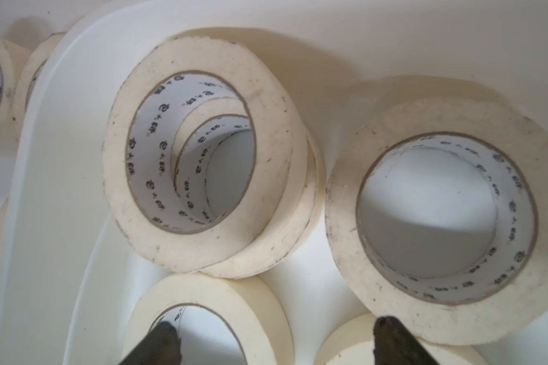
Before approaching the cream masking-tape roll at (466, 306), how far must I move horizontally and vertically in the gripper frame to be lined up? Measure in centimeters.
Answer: right 9.2 cm; down 2.4 cm
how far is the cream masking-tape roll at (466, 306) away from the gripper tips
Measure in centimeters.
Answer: around 10.2 cm
